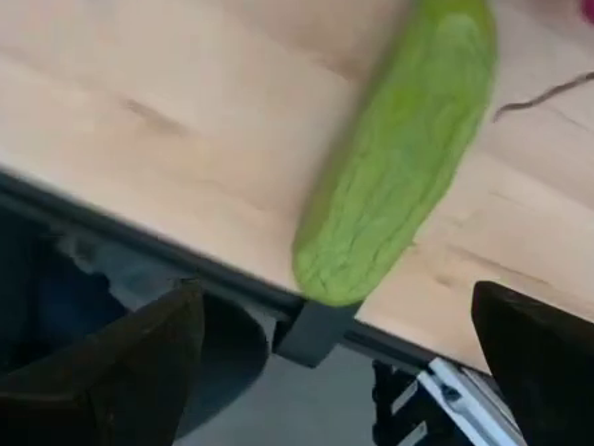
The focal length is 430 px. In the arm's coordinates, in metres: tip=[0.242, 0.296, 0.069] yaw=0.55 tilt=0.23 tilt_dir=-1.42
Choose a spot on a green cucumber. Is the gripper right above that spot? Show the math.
Green cucumber: at (408, 133)
Spot straight below the gripper: (348, 176)
Error right in the image ~ 0.021 m
Error up in the image ~ 0.019 m
Image right, in the arm's axes = (cos(yaw), sin(yaw)) = (cos(0.55), sin(0.55)) = (0.853, 0.523)
Image up, in the arm's axes = (-sin(yaw), cos(yaw)) = (-0.523, 0.853)
Move = error right * image right + error up * image up = 0.021 * (0.853, 0.523) + 0.019 * (-0.523, 0.853) = (0.008, 0.027) m
Target = tip + move = (0.242, 0.296) + (0.008, 0.027) = (0.250, 0.323) m
Distance to move = sqrt(0.008**2 + 0.027**2) = 0.028 m
Lined up (within 0.02 m)? 0.028 >= 0.02, so no
